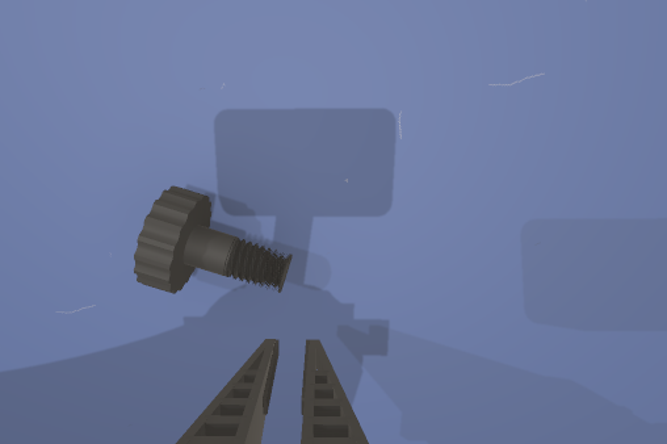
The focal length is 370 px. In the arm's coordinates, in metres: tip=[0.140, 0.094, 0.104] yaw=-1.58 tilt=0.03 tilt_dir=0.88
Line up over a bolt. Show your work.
Bolt: at (197, 246)
Going straight down, the gripper lands at: (301, 297)
Offset right in the image ≈ -0.034 m
Offset up in the image ≈ 0.031 m
Image right, in the arm's axes = (cos(yaw), sin(yaw)) = (cos(-1.58), sin(-1.58)) = (-0.009, -1.000)
Image up, in the arm's axes = (-sin(yaw), cos(yaw)) = (1.000, -0.009)
Move = offset right · image right + offset up · image up = -0.034 · (-0.009, -1.000) + 0.031 · (1.000, -0.009) = (0.031, 0.034) m
New position = tip + move = (0.140, 0.094) + (0.031, 0.034) = (0.171, 0.128) m
Distance to move = √(0.031² + 0.034²) = 0.046 m
Lined up before the move (within 0.02 m)? 0.046 ≥ 0.02, so no
